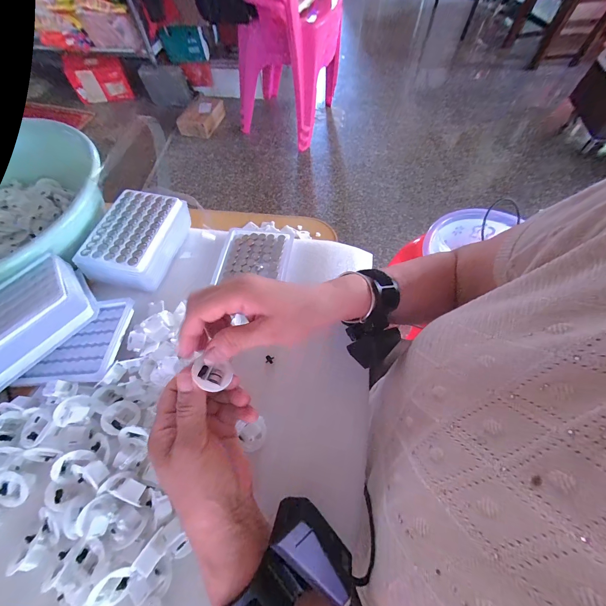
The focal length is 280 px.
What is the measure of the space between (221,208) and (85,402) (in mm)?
1314

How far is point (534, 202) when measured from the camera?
1470 mm

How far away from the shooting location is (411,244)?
0.756 metres

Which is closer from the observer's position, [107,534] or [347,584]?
[347,584]

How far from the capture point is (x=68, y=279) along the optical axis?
30.9 cm

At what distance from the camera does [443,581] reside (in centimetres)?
14.7

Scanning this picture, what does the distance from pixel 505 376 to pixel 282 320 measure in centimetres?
15.9

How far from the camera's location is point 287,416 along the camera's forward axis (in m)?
0.310

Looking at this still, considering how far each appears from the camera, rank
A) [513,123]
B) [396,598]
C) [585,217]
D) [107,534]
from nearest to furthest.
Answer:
[396,598], [585,217], [107,534], [513,123]

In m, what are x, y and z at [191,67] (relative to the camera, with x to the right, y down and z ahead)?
(-0.760, -1.597, 1.887)

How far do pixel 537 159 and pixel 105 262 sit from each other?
2222 millimetres

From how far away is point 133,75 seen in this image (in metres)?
1.787

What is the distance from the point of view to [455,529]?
0.515 ft

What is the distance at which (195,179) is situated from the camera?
1566 millimetres

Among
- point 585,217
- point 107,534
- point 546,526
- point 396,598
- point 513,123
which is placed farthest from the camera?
point 513,123

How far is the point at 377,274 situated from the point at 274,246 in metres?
0.162

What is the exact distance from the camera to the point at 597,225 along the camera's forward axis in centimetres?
18.2

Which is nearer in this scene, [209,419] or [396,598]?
[396,598]

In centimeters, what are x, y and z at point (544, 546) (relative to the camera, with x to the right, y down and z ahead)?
(11.0, 11.1, 12.7)

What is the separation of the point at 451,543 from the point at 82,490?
0.304m

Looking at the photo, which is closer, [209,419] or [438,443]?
[438,443]

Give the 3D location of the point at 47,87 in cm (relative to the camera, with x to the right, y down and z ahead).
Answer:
(-169.2, -142.8, 183.8)

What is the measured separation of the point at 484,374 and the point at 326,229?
0.977ft
